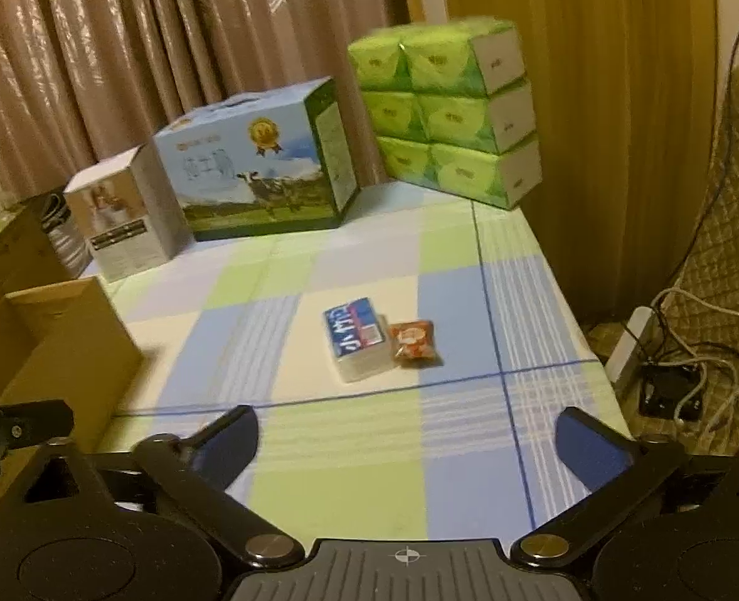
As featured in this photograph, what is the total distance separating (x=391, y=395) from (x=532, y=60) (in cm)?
56.6

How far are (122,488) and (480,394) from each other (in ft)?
1.17

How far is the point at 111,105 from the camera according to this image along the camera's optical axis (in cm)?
144.3

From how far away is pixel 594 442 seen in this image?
0.10 meters

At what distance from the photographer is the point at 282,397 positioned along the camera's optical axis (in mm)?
454

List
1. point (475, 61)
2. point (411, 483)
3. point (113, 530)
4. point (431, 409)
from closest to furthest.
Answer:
point (113, 530), point (411, 483), point (431, 409), point (475, 61)

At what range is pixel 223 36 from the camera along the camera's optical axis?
4.312ft

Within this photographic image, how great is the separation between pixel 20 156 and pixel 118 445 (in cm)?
186.7

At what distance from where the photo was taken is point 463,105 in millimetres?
567

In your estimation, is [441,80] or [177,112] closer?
[441,80]

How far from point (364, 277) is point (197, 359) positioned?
228 mm

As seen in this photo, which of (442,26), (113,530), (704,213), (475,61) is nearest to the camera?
(113,530)

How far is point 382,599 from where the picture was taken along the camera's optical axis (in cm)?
4.9

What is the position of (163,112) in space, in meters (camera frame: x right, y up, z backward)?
(-0.755, 0.671, -1.491)

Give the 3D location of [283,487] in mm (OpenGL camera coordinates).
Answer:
(-74, -156, -370)

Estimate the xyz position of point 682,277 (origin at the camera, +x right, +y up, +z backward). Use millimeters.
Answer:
(611, 46, -775)

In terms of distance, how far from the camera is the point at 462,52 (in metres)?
0.50

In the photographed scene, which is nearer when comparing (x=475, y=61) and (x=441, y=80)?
(x=475, y=61)

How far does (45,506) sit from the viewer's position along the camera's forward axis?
0.187 feet

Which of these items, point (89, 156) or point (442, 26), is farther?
point (89, 156)

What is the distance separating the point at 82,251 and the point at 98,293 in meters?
1.32

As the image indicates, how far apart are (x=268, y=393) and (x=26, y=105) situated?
1868 millimetres

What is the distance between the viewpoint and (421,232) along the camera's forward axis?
0.63 metres
